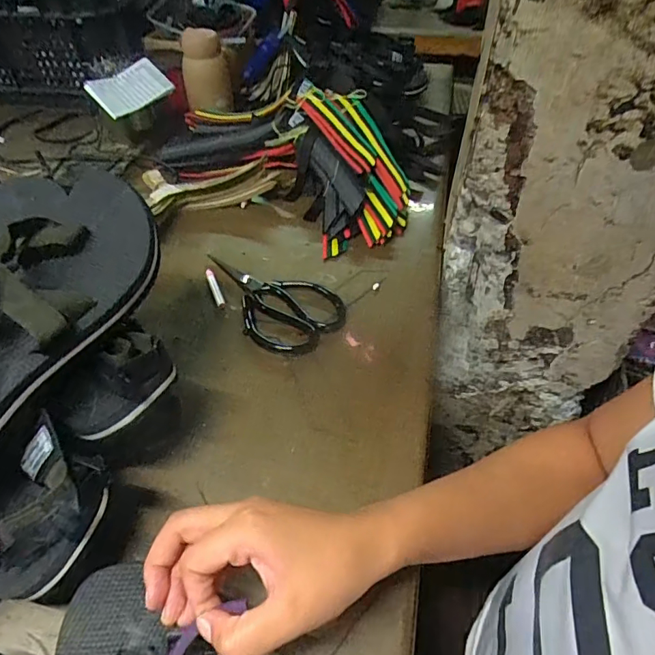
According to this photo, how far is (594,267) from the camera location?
0.451 metres

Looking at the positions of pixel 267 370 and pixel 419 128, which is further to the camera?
pixel 419 128

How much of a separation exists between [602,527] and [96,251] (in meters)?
0.361

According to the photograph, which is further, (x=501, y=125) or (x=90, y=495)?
(x=501, y=125)

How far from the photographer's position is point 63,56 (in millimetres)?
827

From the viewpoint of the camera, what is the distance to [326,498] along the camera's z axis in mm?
372

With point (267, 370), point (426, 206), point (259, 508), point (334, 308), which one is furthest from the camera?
point (426, 206)

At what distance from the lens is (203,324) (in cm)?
50.1

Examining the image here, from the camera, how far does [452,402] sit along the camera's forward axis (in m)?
0.646

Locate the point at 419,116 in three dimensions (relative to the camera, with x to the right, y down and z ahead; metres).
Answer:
(0.159, -0.366, 0.830)

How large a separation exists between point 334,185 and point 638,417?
16.93 inches

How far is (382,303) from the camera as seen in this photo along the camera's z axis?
0.520 meters

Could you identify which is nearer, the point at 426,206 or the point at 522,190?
the point at 522,190

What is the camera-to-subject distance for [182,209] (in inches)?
24.73

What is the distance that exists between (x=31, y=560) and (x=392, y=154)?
0.593 meters

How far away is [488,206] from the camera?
44.6 cm

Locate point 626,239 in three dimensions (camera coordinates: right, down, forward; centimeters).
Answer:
(26.4, -7.8, 42.3)

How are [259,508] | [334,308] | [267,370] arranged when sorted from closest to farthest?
[259,508]
[267,370]
[334,308]

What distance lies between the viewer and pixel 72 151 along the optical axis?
744 mm

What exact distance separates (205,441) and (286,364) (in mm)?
107

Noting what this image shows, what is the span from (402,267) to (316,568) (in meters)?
0.380

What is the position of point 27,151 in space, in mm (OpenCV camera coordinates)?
(-474, -279, 757)

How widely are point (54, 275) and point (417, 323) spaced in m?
0.331
